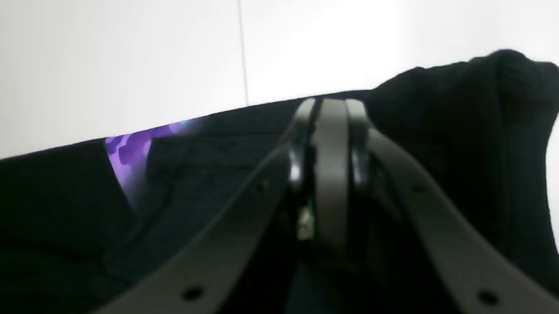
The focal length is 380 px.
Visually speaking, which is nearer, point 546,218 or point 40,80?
point 546,218

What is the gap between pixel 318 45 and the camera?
0.731ft

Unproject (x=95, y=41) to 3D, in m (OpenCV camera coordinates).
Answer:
(-0.143, -0.091, 0.325)

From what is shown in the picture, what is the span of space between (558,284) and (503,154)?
62 mm

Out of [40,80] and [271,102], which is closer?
[271,102]

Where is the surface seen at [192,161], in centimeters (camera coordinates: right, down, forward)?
(-5.1, 0.3, 23.7)

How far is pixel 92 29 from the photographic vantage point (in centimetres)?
32.9

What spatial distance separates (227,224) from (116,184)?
0.210 m

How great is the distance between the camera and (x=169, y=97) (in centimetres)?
27.5

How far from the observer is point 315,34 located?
8.86 inches

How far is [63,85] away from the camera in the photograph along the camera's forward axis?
33.5cm

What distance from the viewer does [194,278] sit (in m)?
0.064

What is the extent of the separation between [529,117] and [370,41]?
0.094 meters

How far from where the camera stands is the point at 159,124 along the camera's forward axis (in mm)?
270

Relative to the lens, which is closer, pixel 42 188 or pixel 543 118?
pixel 543 118

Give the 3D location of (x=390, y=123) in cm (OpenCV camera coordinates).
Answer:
(5.4, -1.6, 17.6)

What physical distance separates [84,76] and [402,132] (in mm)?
262

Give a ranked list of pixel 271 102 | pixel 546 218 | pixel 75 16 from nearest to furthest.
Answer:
1. pixel 546 218
2. pixel 271 102
3. pixel 75 16

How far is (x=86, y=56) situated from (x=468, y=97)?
0.293m

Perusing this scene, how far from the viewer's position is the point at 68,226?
0.281 meters

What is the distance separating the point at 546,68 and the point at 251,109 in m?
0.159

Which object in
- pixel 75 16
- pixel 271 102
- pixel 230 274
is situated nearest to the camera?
pixel 230 274

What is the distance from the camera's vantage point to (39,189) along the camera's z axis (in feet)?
0.972
